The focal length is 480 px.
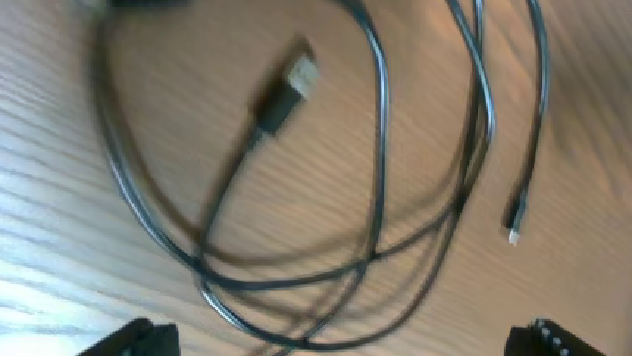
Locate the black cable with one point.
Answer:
(384, 89)

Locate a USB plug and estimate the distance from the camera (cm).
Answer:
(290, 80), 19.7 cm

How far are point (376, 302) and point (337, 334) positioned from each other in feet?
0.089

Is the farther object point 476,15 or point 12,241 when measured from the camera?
point 476,15

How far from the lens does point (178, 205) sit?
192 mm

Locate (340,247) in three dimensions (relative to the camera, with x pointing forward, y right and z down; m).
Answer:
(0.234, 0.012, 0.034)

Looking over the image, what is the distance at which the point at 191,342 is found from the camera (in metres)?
0.214

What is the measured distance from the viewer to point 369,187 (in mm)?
231

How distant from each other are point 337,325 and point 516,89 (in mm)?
160

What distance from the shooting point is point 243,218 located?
206 millimetres

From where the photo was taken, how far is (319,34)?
0.644ft

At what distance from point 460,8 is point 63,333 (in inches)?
8.66

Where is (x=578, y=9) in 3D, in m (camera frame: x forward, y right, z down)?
(0.260, 0.148, -0.095)

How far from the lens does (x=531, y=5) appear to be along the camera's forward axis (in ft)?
0.795

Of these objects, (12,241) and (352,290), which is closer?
(12,241)

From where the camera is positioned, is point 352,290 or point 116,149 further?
point 352,290

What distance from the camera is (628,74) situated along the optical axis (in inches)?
11.74

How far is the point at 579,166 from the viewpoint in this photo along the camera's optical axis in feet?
0.993

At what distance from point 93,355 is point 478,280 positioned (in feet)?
0.835
